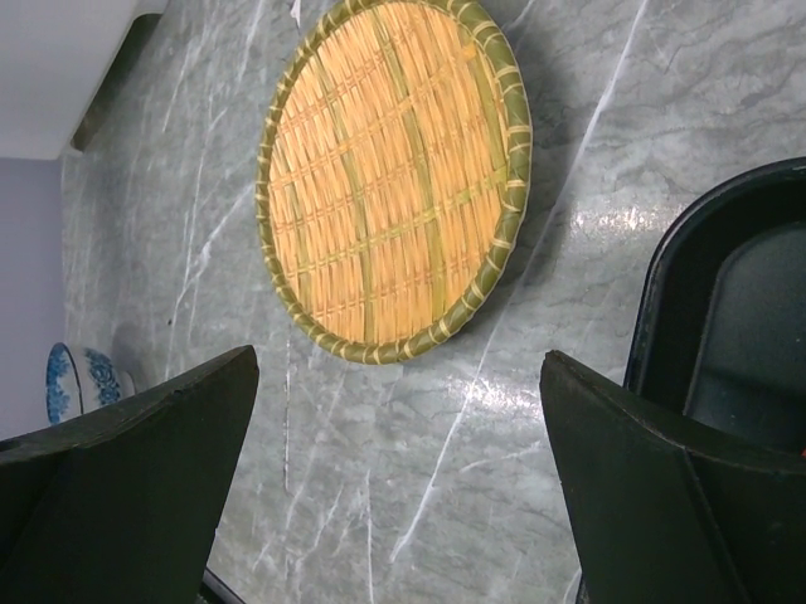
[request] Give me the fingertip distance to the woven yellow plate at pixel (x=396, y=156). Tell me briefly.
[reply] My estimate: 5.0 in.
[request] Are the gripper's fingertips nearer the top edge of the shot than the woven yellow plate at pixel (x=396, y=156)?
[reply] No.
